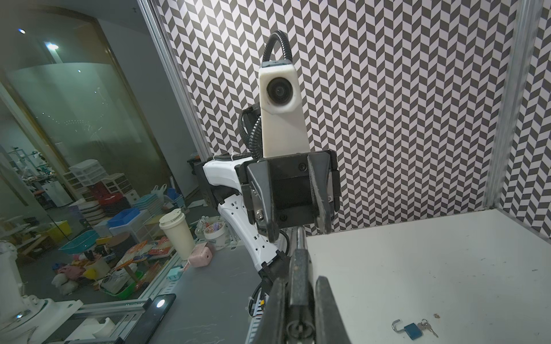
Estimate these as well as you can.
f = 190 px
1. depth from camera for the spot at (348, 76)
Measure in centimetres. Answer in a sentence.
From the viewpoint of this photo, the spot at (348, 76) is 59.7 centimetres away.
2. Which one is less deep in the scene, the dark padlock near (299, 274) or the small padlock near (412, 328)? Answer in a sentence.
The nearer to the camera, of the dark padlock near (299, 274) and the small padlock near (412, 328), is the dark padlock.
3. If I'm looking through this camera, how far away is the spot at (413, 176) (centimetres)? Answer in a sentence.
Looking through the camera, the spot at (413, 176) is about 71.5 centimetres away.
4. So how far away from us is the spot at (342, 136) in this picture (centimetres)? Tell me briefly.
The depth of the spot at (342, 136) is 67.2 centimetres.
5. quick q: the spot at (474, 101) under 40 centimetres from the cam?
nope
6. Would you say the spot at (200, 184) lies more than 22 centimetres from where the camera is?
yep
